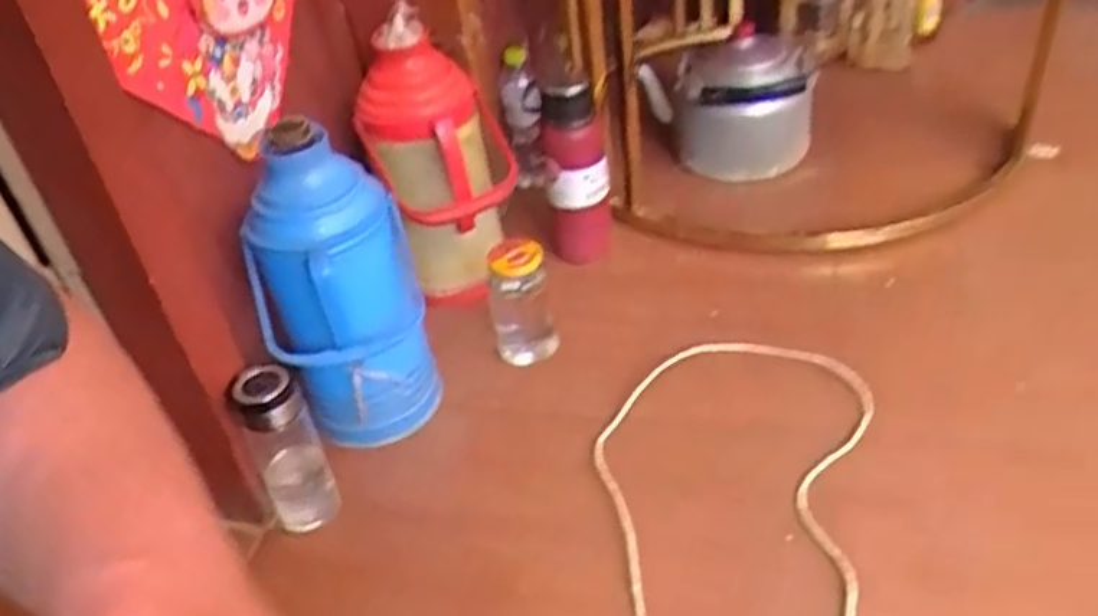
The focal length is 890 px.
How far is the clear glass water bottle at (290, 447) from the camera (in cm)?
94.2
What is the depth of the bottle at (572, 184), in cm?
124.2
